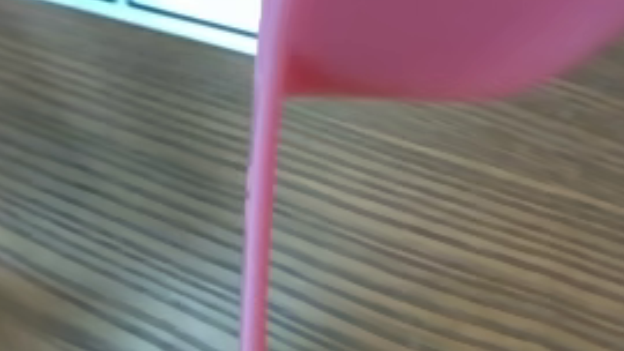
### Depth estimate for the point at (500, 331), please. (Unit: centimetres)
27.2 centimetres

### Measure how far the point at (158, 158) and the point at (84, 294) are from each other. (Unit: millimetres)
86 millimetres

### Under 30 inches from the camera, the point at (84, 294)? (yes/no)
yes

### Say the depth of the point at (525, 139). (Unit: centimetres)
26.0 centimetres

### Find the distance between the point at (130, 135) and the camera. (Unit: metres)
0.329 metres

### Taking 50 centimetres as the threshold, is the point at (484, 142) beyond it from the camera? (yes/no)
no

